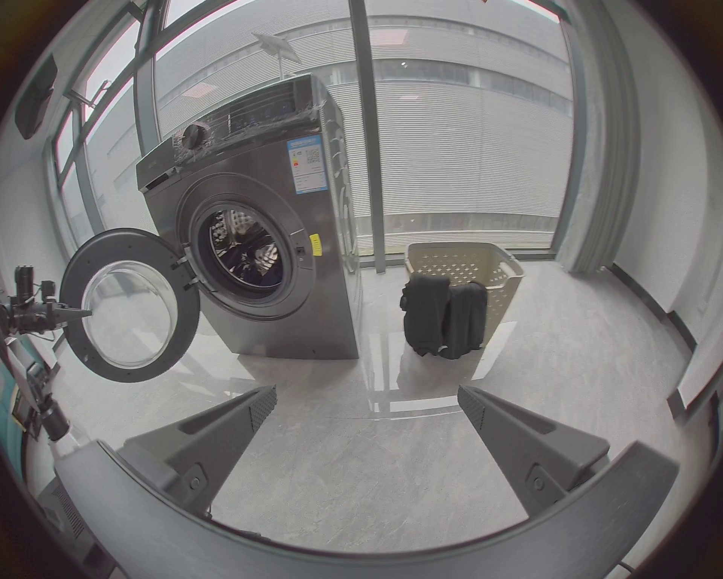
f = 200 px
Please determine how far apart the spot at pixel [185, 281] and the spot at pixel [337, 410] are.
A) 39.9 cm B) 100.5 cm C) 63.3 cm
C
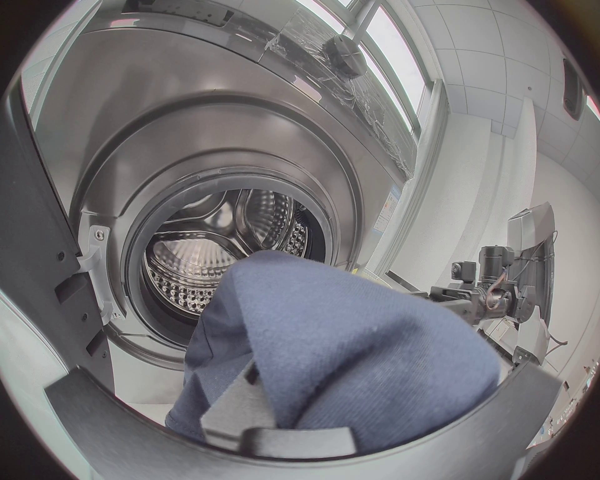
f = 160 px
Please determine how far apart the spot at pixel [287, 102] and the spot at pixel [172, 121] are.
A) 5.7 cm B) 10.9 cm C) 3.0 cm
B
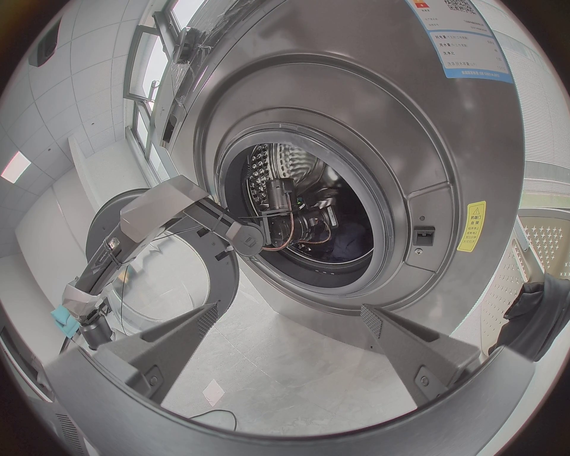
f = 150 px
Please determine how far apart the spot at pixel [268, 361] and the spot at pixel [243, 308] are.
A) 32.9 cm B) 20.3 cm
A
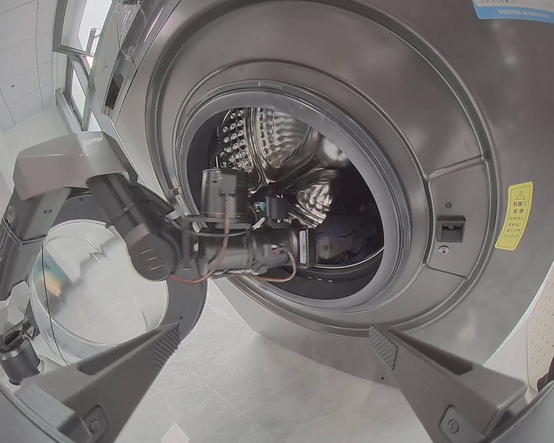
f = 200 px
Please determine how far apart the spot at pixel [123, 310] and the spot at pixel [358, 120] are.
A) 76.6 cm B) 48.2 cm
B
